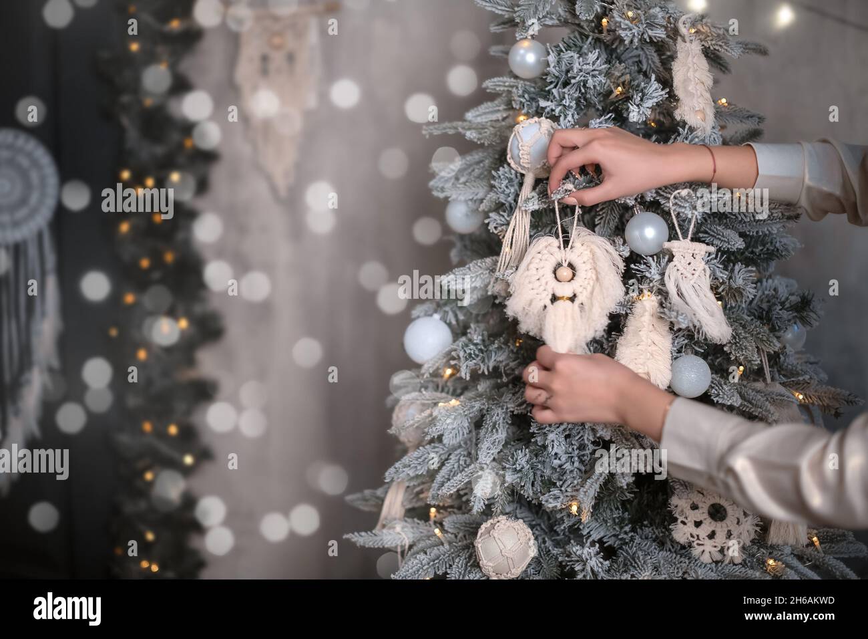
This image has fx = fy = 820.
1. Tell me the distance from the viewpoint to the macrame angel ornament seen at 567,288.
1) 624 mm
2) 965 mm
2)
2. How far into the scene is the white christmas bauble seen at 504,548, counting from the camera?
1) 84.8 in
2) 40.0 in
2)
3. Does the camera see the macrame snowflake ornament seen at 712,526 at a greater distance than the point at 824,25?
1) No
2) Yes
1)
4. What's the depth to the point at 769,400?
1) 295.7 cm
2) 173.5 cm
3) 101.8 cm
3)
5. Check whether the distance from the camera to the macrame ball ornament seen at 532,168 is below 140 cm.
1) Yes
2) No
1)
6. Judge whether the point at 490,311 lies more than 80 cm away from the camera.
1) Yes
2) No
1)
